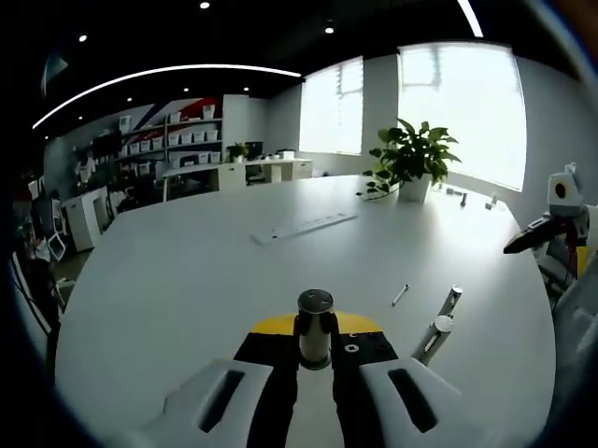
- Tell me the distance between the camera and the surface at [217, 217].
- Estimated at 0.51 m.
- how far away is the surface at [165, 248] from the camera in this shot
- 0.34 m from the camera.
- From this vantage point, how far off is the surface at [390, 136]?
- 0.75 m, roughly.
